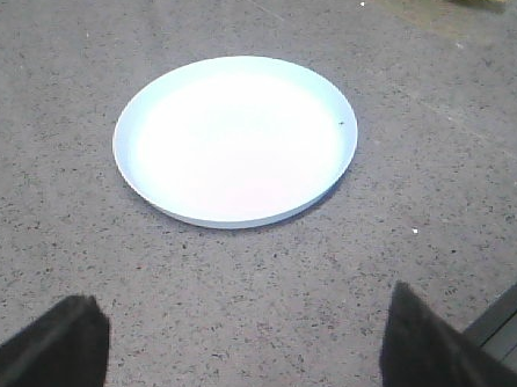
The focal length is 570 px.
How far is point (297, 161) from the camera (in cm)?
42.3
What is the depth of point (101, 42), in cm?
55.5
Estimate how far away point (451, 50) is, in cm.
51.4
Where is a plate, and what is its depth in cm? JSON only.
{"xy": [233, 141], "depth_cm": 44.3}
